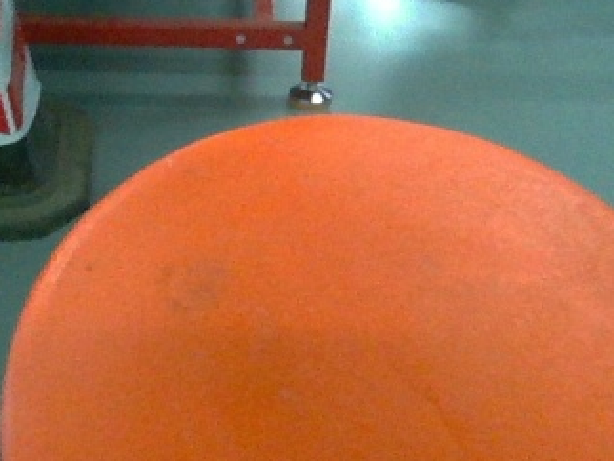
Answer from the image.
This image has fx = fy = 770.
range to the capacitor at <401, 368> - 74 mm
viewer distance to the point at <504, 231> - 85 mm
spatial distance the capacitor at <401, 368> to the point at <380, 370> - 2 mm
